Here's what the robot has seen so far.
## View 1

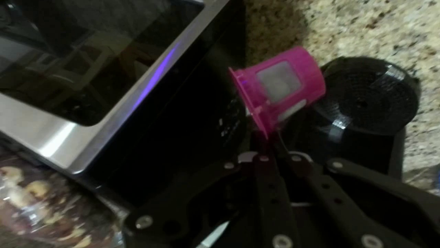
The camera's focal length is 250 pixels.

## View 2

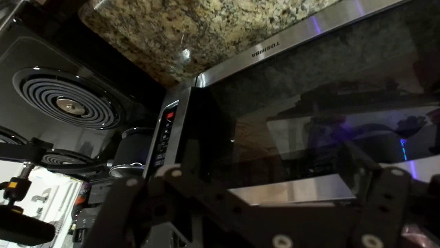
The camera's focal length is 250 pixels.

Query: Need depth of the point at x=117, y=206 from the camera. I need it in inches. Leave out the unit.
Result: 3.7
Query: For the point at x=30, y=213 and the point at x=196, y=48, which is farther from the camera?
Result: point at x=30, y=213
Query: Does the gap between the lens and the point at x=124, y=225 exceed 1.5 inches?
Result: Yes.
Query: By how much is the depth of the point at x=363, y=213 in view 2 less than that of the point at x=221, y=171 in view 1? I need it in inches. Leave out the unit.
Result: 1.4
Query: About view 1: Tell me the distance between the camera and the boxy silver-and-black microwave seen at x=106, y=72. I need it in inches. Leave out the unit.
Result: 9.3
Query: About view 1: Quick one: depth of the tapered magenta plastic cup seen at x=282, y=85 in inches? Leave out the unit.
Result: 5.7
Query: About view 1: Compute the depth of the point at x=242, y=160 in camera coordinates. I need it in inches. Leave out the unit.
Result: 5.3
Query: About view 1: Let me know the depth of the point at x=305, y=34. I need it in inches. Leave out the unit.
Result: 13.2
